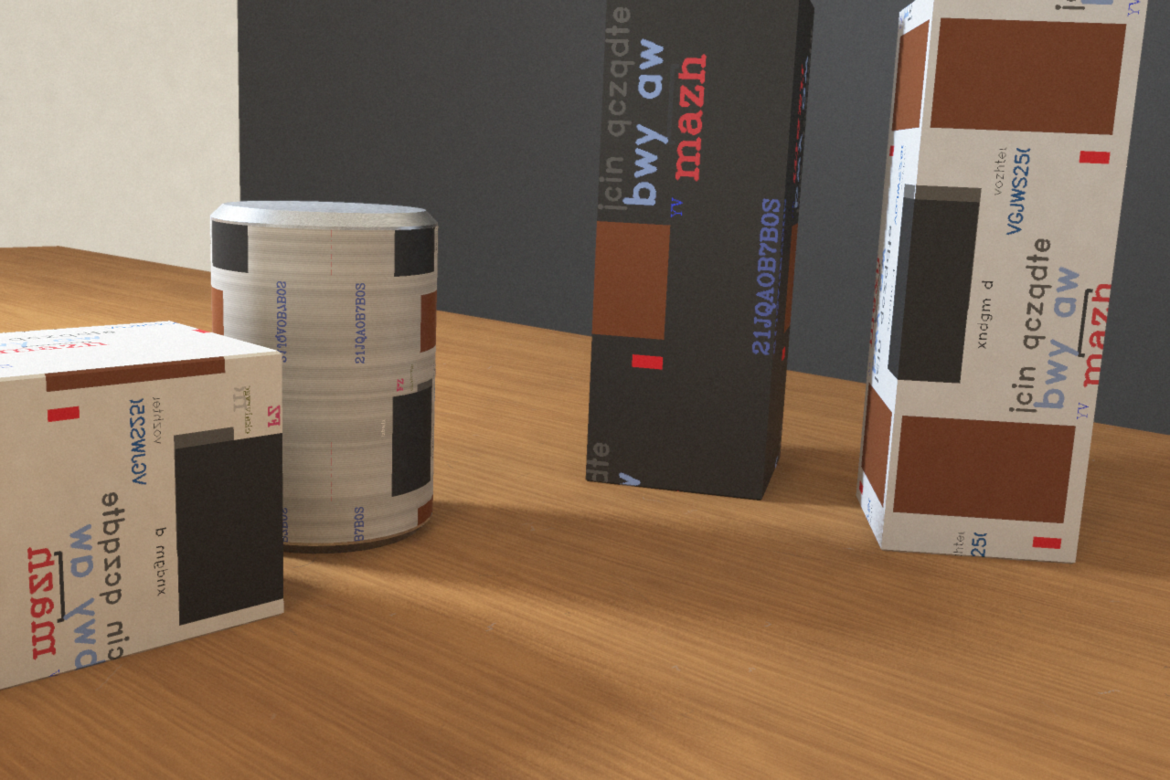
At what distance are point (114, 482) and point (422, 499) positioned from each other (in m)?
0.128

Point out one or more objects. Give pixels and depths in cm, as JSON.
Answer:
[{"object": "box", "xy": [995, 272], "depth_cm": 39.3}]

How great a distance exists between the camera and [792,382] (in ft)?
2.378

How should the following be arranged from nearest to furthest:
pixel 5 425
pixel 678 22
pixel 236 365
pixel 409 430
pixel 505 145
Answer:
pixel 5 425 < pixel 236 365 < pixel 409 430 < pixel 678 22 < pixel 505 145

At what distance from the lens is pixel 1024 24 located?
37.7cm

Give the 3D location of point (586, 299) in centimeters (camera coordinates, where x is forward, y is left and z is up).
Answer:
(119.7, -0.1, 9.1)

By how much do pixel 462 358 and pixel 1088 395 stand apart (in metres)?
0.436

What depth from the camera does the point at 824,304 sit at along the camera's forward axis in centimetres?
102.3

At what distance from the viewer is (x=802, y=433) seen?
0.589m

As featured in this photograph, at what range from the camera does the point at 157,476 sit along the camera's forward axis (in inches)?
11.89

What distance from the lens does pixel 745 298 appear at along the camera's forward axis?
1.496 ft

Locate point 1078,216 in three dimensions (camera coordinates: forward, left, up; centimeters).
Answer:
(38.7, -16.0, 5.6)

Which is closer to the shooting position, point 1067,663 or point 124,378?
point 124,378

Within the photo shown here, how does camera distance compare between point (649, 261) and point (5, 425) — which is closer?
point (5, 425)

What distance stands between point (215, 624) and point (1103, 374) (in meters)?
0.742

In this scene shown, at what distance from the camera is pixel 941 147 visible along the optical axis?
0.387 m

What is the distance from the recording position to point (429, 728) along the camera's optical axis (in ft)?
0.901

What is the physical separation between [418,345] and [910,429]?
0.168 metres
